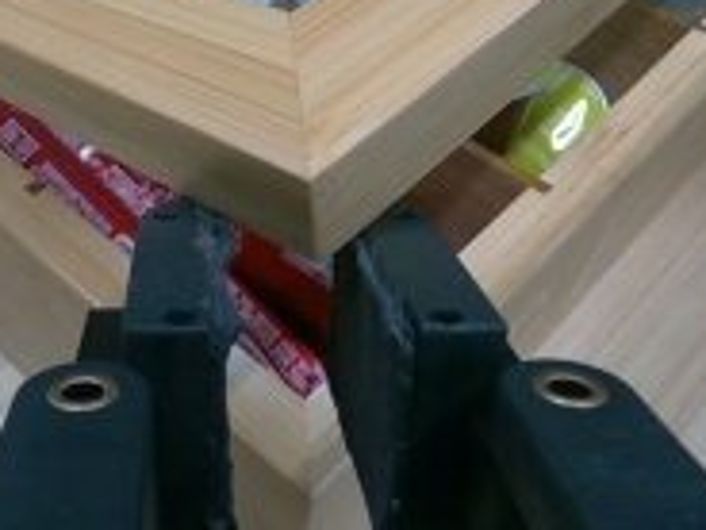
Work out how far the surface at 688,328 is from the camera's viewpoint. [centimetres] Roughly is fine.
25 cm
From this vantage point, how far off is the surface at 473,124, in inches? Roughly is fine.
4 in
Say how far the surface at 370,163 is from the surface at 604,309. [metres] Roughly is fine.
0.17 m
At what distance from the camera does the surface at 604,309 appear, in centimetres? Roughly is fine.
25 cm
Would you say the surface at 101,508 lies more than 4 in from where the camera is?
no
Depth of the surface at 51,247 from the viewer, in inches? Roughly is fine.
6 in
